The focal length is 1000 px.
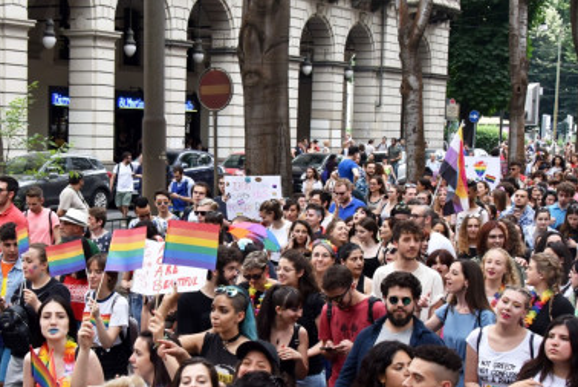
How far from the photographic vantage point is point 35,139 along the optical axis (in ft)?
45.9

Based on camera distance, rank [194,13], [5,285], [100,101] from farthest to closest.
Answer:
1. [194,13]
2. [100,101]
3. [5,285]

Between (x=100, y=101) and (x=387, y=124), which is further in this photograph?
(x=387, y=124)

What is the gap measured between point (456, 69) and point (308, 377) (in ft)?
164

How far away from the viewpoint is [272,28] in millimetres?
13842

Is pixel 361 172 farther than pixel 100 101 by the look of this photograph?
No

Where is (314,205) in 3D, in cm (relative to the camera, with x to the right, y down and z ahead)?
(27, 13, 1096)

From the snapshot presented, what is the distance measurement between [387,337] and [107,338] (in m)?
1.85

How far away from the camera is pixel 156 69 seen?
11996 millimetres

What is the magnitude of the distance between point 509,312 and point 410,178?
17.6 metres

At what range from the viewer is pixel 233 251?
7.45 meters

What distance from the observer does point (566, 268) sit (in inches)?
365

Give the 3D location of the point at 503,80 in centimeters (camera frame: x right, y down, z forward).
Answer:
(1129, -594, 5373)

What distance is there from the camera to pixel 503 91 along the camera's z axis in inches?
2108

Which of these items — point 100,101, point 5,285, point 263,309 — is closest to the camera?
point 263,309

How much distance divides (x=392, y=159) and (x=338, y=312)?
85.5 feet

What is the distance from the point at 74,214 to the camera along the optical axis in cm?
854

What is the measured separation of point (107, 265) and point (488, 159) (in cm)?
1205

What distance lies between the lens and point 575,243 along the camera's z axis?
11531 millimetres

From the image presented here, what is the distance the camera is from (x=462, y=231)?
11.1m

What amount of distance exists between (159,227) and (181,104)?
2376cm

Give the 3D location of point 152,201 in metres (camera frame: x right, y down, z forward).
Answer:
(-1.69, 0.09, 12.30)

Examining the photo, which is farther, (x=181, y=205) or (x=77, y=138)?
(x=77, y=138)
